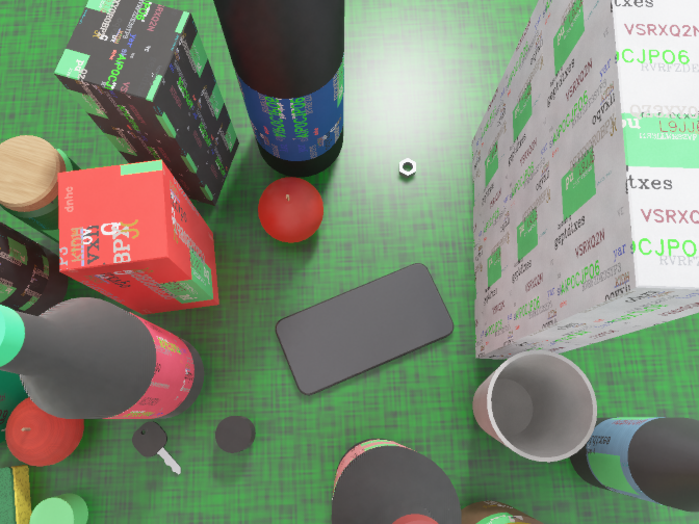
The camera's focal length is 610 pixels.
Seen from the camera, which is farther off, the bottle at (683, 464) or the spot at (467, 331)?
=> spot at (467, 331)
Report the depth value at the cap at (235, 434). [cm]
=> 52
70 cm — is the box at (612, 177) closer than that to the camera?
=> yep
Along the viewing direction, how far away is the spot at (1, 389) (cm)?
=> 50
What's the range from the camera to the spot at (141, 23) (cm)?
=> 41
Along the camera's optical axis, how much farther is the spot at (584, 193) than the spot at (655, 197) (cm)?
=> 5
